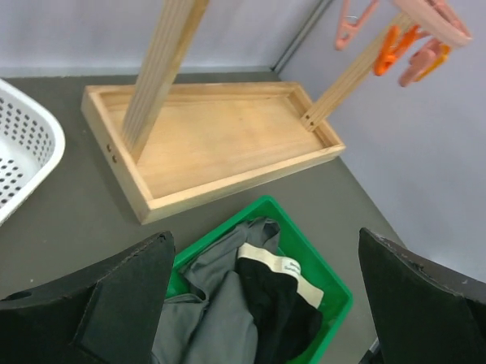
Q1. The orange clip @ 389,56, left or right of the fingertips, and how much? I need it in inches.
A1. Roughly 5.4 in right.

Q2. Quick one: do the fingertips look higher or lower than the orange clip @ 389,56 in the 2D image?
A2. The fingertips are lower in the 2D image.

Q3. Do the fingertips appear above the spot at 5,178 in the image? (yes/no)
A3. No.

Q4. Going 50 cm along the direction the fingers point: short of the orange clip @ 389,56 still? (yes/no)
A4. No

